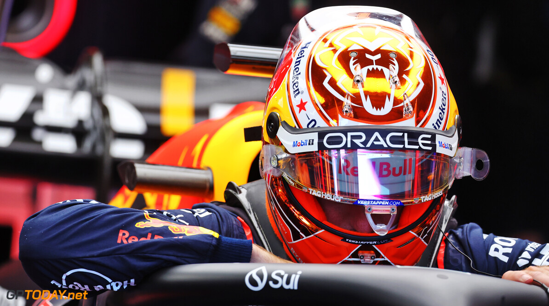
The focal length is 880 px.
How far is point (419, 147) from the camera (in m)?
1.13
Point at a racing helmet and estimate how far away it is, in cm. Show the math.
Position in the image: (361, 139)
Endpoints: (358, 8), (361, 263)
Size in the image = sqrt((361 - 358)**2 + (263 - 8)**2) = 255 px
Physical size ~ 34.1 cm
Depth = focal length * physical size / size in the image = 880 * 34.1 / 255 = 117.7 cm
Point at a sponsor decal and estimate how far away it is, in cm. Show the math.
Position in the image: (375, 140)
Endpoints: (318, 138), (433, 140)
Size in the image = sqrt((433 - 318)**2 + (140 - 138)**2) = 115 px
Physical size ~ 14.6 cm
Depth = focal length * physical size / size in the image = 880 * 14.6 / 115 = 111.7 cm
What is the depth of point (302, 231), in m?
1.20
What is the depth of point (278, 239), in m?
1.25
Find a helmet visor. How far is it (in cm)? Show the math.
Position in the image: (366, 173)
Endpoints: (271, 164), (450, 175)
Size in the image = sqrt((450 - 271)**2 + (175 - 164)**2) = 179 px
Physical size ~ 23.0 cm
Depth = focal length * physical size / size in the image = 880 * 23.0 / 179 = 113.1 cm
